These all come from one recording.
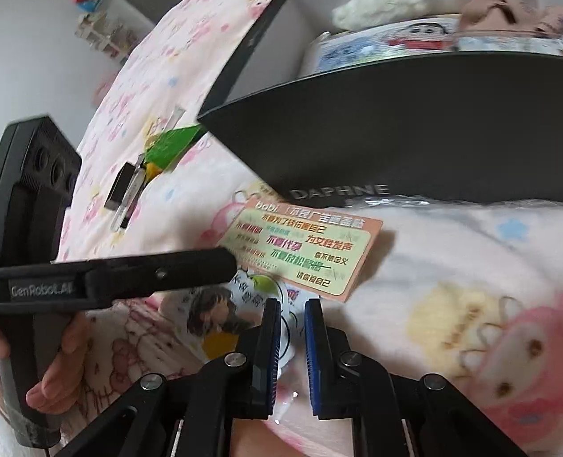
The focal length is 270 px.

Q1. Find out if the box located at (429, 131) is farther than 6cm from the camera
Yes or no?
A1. yes

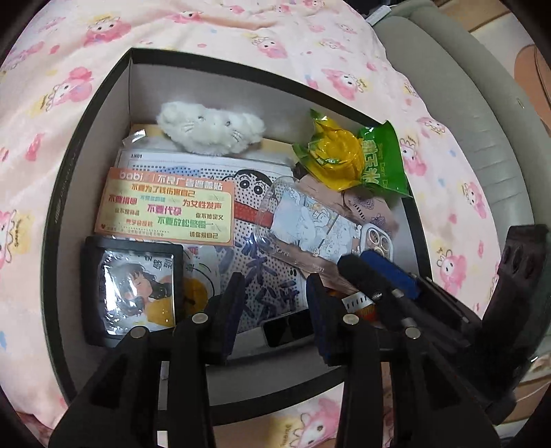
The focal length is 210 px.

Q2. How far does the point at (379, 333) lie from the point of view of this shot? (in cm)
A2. 7

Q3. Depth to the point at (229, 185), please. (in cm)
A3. 17

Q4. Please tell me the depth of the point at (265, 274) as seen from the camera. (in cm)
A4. 16

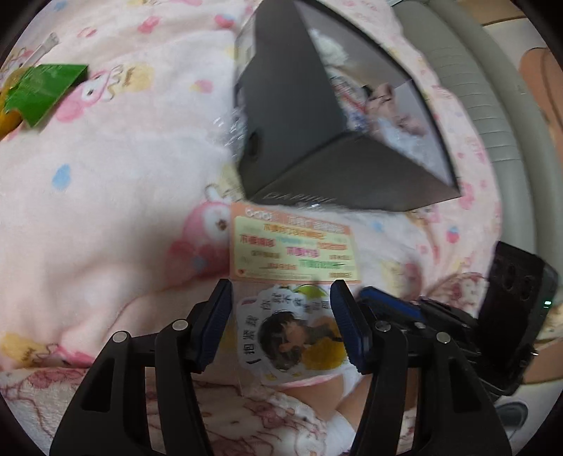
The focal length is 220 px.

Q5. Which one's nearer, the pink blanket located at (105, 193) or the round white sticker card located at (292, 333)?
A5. pink blanket

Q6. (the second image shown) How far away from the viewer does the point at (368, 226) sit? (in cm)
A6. 21

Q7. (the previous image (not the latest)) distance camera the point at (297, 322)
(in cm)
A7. 16

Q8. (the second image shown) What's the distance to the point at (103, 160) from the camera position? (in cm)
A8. 12

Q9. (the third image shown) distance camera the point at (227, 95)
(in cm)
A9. 16

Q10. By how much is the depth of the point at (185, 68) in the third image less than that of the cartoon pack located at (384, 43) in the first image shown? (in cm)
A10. 4

